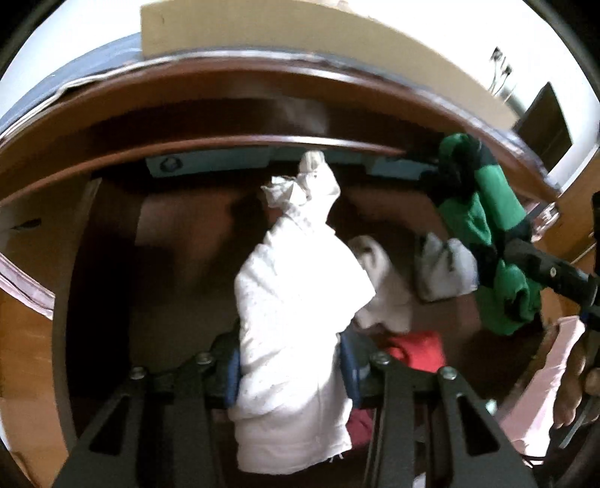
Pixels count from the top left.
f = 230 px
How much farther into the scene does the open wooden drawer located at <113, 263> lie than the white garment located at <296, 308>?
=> 0.039 m
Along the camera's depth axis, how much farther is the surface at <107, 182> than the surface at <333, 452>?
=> 0.044 m
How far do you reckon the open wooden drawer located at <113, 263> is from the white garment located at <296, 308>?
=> 0.139 m
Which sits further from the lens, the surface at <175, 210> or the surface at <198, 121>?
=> the surface at <175, 210>
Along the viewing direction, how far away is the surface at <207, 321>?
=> 0.163 m
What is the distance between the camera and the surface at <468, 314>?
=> 0.216 m
